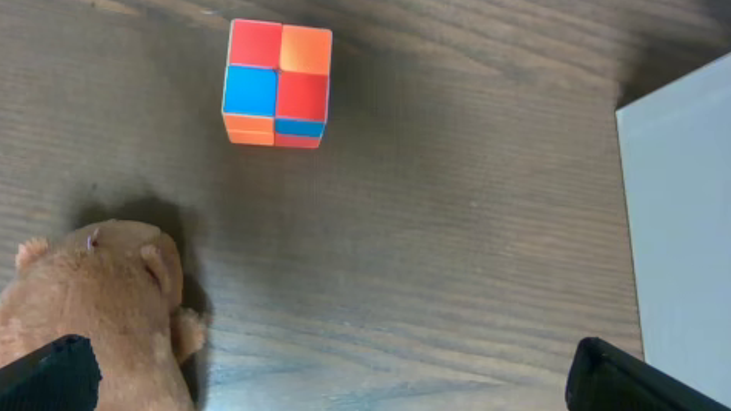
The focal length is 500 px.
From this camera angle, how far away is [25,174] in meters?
0.251

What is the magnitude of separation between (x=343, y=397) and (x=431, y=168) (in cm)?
13.6

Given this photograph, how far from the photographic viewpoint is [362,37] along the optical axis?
301 millimetres

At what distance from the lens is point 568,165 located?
1.029 feet

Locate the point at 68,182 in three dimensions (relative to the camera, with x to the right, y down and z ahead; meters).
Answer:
(-0.160, -0.012, 0.255)

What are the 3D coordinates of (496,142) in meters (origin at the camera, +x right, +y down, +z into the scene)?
(0.078, -0.038, 0.307)

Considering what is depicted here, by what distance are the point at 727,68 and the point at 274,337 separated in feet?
0.835

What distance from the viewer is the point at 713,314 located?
253 millimetres

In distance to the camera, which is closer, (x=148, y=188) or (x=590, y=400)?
(x=590, y=400)

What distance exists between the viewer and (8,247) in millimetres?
245

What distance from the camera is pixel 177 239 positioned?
0.262 metres

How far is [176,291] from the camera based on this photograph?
0.226 m

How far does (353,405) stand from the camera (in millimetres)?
267

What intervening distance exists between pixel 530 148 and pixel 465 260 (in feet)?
0.265

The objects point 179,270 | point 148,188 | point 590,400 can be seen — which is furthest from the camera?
point 148,188

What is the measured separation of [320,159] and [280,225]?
4.4cm

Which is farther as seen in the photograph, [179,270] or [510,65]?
[510,65]

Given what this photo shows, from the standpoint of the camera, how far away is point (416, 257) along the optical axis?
0.286 meters

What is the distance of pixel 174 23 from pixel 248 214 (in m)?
0.121

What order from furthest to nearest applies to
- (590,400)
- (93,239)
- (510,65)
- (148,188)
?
(510,65) > (148,188) > (93,239) > (590,400)

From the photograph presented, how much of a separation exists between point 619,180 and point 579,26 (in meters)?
0.103

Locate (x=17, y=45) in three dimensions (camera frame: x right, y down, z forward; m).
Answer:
(-0.195, -0.090, 0.260)

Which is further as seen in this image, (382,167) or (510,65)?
(510,65)
